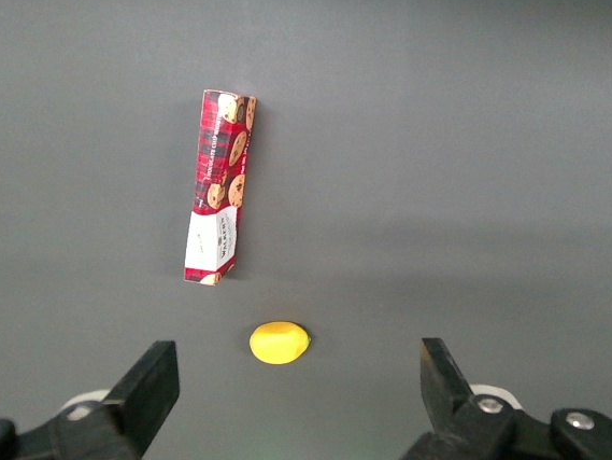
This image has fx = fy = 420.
1. how long is the box actually, not in the image
Report lengths in cm. Tell me briefly.
It's about 22.9 cm long.
